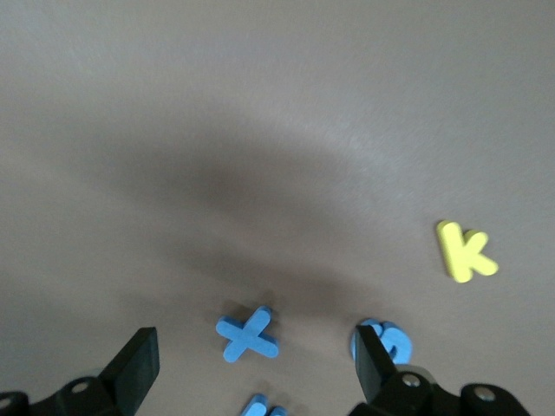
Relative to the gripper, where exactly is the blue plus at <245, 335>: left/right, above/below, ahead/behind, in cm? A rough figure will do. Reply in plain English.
The move is 1 cm left, 1 cm down and 2 cm forward.
